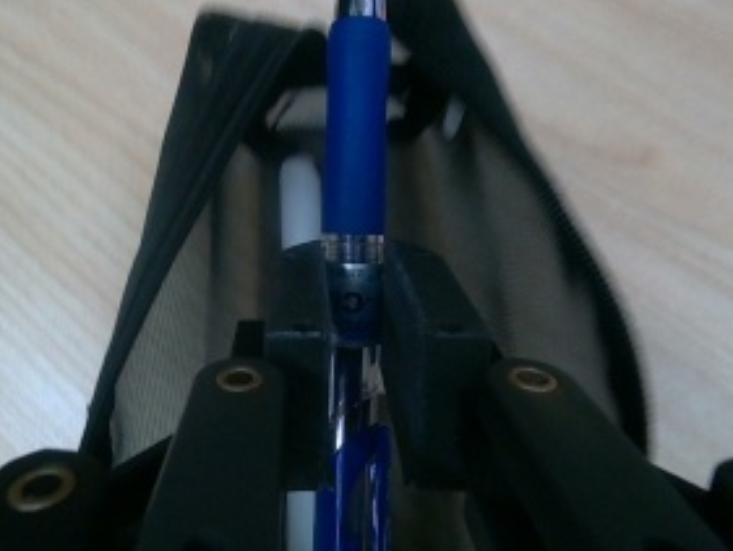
Operator: Does point (541, 233) appear deeper in the image than point (713, 45)?
Robot: No
Operator: Does point (455, 79) lie beyond 30 centimetres of the camera?
Robot: No
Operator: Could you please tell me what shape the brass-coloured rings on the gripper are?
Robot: The brass-coloured rings are round.
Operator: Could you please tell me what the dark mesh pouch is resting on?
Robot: The dark mesh pouch is on a light surface with a wood-grain look.
Operator: Tell which is farther away: point (71, 204) or the blue pen seen at (353, 150).
Robot: Point (71, 204)
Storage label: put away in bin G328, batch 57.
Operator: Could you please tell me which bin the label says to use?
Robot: The label says to use bin G328.
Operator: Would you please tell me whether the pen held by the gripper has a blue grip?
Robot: Yes, it does.
